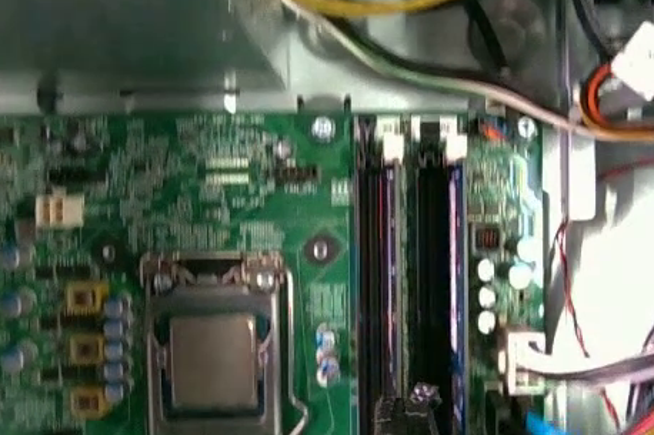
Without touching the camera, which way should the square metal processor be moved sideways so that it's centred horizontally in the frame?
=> right
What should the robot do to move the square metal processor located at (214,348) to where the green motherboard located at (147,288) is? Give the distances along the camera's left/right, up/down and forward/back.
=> left by 0.024 m; up by 0.021 m; forward by 0.002 m
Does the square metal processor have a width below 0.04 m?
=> yes
